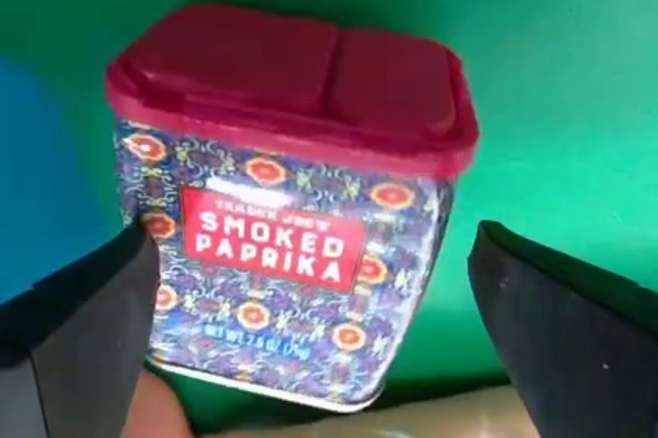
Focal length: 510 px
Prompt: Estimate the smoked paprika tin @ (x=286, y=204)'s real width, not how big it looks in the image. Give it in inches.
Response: roughly 2.5in

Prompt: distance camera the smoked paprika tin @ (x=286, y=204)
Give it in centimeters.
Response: I'd estimate 9.6cm.

